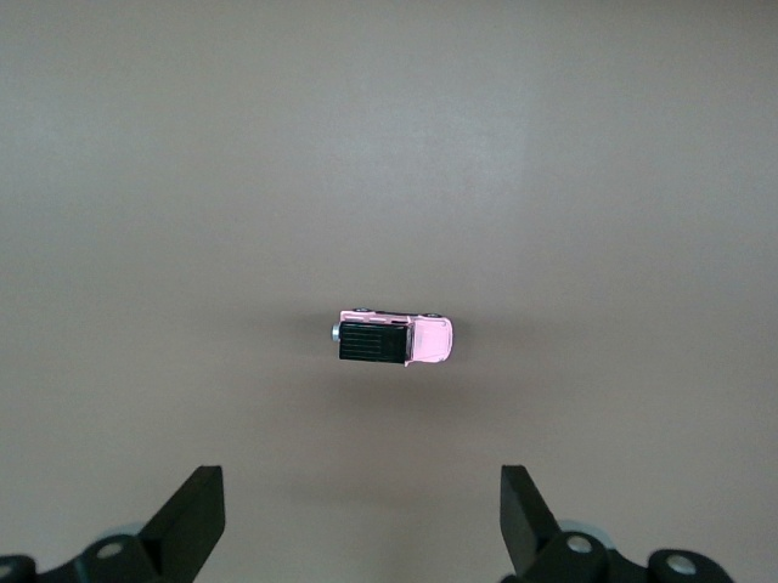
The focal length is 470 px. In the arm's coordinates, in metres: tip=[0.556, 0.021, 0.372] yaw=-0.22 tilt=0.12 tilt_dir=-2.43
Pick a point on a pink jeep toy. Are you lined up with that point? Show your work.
Pink jeep toy: at (377, 337)
Where the gripper would land: (408, 289)
Gap right in the picture: about -0.030 m
Gap up in the picture: about -0.040 m
Picture right, in the arm's axes = (cos(yaw), sin(yaw)) = (cos(-0.22), sin(-0.22)) = (0.976, -0.218)
Picture up, in the arm's axes = (-sin(yaw), cos(yaw)) = (0.218, 0.976)
Move = gap right * picture right + gap up * picture up = -0.030 * (0.976, -0.218) + (-0.040) * (0.218, 0.976) = (-0.038, -0.033) m
Goal = tip + move = (0.556, 0.021) + (-0.038, -0.033) = (0.518, -0.012) m
Distance to move = sqrt((-0.038)^2 + (-0.033)^2) = 0.050 m
Lined up (within 0.02 m)? 0.050 >= 0.02, so no
